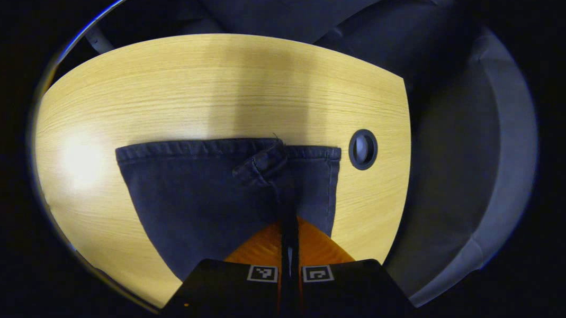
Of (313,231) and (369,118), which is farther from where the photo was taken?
(369,118)

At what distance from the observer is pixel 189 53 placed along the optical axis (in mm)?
143

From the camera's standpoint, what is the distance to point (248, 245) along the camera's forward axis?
101 millimetres

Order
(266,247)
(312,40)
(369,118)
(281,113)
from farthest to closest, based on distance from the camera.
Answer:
(312,40), (369,118), (281,113), (266,247)

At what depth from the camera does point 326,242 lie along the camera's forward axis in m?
0.103

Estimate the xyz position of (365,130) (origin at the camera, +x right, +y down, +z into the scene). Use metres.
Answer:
(0.130, -0.050, 0.244)

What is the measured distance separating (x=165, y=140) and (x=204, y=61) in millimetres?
112

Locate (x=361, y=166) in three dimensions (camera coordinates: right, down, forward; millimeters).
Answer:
(125, 15, 251)

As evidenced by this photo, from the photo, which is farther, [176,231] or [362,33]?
[362,33]

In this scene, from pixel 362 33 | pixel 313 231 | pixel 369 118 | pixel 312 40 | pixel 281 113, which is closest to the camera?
pixel 313 231

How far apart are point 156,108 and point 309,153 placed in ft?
0.639

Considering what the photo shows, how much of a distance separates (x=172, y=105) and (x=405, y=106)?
0.418 meters

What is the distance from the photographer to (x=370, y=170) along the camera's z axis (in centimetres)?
26.0

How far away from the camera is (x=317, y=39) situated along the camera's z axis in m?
0.418

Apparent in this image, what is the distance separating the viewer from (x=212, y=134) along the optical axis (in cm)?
16.9

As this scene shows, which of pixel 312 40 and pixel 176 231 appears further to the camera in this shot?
pixel 312 40

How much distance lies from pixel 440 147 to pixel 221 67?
38.5 cm

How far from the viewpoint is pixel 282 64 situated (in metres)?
0.187

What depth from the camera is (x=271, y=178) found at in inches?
7.23

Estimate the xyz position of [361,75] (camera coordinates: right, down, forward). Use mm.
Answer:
(132, -161, 234)

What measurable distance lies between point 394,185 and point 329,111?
23.0 centimetres

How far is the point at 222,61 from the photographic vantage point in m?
0.161

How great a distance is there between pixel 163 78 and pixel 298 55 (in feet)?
0.583
